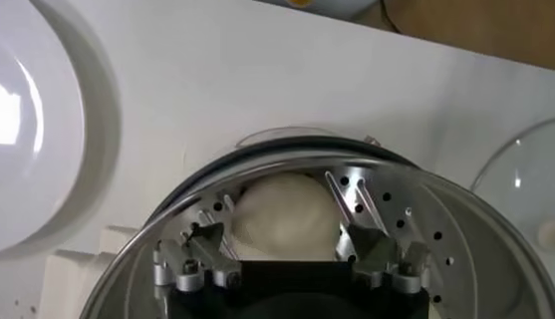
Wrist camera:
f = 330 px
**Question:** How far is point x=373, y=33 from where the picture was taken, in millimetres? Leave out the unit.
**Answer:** 372

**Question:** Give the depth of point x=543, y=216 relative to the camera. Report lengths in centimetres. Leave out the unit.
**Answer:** 42

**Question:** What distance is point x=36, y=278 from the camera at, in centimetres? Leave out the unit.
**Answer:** 40

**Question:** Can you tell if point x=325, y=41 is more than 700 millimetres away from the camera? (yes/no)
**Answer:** no

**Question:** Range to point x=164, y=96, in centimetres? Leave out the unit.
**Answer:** 37

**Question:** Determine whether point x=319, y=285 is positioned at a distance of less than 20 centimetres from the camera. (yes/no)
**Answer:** yes

